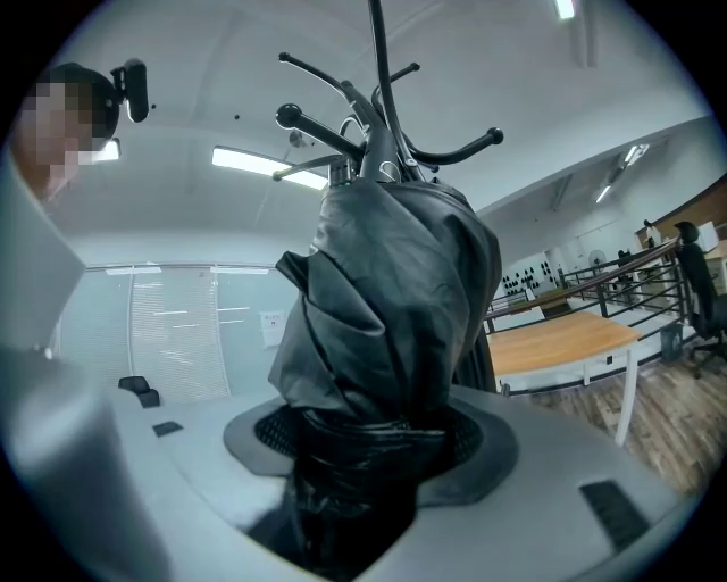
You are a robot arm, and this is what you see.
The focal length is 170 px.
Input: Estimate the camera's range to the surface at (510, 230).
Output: 3.46 m
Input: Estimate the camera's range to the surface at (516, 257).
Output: 3.67 m
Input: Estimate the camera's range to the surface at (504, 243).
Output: 3.72 m
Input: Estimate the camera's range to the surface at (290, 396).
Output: 0.07 m
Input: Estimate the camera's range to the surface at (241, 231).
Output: 2.17 m
